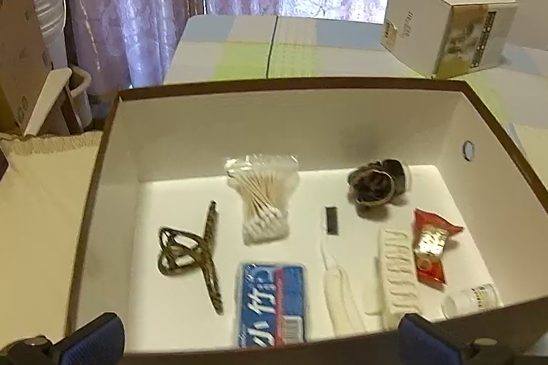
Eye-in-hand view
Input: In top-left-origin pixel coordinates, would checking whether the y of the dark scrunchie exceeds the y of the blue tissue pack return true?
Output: no
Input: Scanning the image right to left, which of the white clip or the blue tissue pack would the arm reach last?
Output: the blue tissue pack
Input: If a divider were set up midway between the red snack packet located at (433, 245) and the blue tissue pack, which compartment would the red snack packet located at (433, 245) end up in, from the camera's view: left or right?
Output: right
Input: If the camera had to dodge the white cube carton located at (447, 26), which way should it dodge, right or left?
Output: left
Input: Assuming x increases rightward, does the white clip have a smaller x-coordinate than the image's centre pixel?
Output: no
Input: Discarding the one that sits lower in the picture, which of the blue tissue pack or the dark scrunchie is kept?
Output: the dark scrunchie
